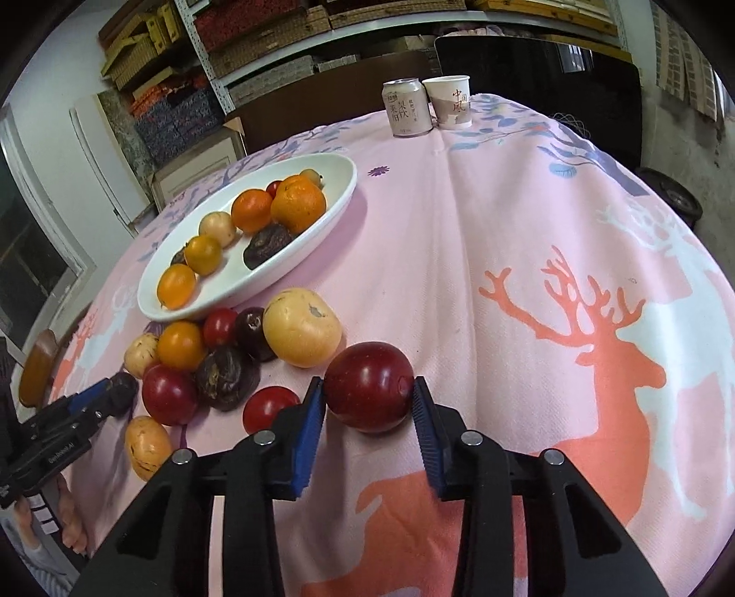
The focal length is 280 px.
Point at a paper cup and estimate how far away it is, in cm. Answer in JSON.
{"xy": [448, 92], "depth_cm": 29.8}
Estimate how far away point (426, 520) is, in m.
0.09
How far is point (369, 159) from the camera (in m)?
0.33
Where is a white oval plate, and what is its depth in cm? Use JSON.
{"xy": [327, 166], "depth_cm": 27.8}
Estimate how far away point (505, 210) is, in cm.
18.3
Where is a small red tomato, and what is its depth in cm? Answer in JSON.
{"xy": [266, 402], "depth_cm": 12.0}
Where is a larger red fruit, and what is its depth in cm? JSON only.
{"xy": [368, 380], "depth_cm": 10.6}
